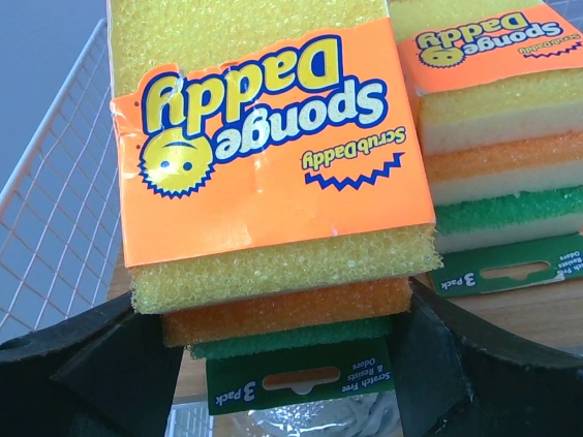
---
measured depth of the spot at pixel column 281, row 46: 10.1 cm
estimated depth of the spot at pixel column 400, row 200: 9.0 cm
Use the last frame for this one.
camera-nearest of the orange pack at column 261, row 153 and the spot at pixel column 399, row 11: The orange pack at column 261, row 153
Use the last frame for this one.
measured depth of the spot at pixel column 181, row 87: 10.3 cm
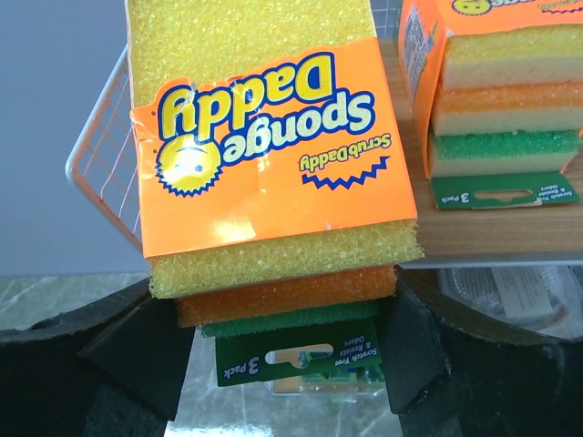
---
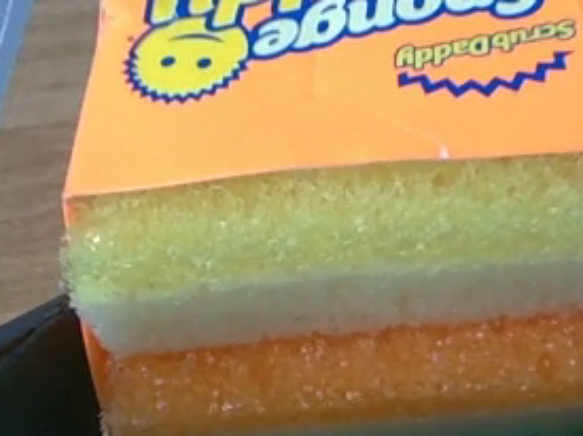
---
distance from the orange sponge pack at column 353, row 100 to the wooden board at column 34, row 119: 12.3 cm
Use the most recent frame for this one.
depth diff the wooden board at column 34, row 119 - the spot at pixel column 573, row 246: 11.0 cm
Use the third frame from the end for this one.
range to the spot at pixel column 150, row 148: 10.1 cm
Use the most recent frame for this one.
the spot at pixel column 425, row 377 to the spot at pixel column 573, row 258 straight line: 2.5 cm
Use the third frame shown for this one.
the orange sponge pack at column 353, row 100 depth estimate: 10.9 cm
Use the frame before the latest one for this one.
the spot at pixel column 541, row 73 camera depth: 16.0 cm
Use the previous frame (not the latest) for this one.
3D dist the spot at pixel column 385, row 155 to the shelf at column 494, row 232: 11.3 cm
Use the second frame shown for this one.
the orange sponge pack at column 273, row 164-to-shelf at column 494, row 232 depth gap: 7.9 cm
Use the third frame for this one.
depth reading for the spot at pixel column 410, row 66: 11.1 cm
